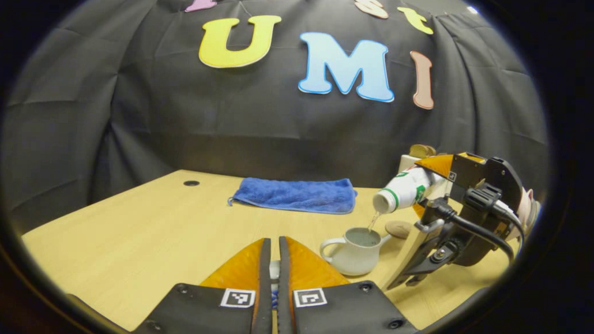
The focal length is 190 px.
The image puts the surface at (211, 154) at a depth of 0.70 m.
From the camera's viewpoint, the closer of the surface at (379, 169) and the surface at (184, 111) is the surface at (184, 111).
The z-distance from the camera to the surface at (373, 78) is 0.64 m.
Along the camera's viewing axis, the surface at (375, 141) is 0.71 m out.
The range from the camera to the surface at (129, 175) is 0.61 m.
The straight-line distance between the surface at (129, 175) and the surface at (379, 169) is 1.14 m.
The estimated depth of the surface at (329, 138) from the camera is 0.70 m.
